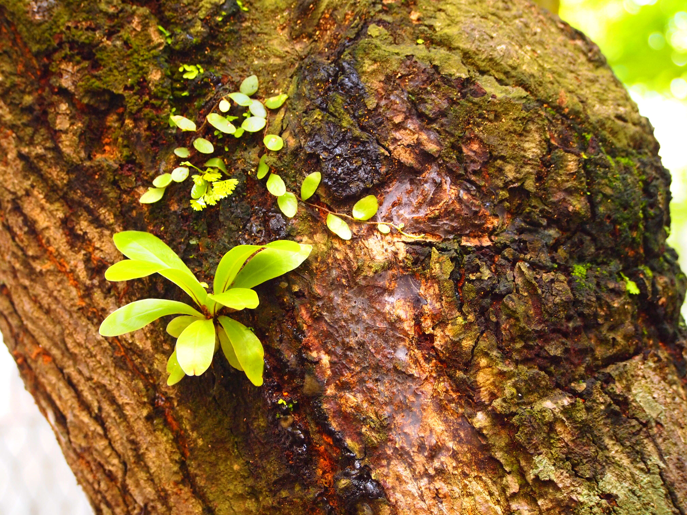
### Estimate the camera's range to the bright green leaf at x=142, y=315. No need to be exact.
30 cm

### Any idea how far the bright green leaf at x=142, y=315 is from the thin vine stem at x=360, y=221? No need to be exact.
15 cm

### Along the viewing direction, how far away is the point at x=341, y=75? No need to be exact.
34 cm

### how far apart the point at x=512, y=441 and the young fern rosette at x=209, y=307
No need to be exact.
20 cm

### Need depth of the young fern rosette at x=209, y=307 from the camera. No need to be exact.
31 cm

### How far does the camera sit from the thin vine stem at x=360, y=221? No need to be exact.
32 cm

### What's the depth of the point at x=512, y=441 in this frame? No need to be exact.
29 cm

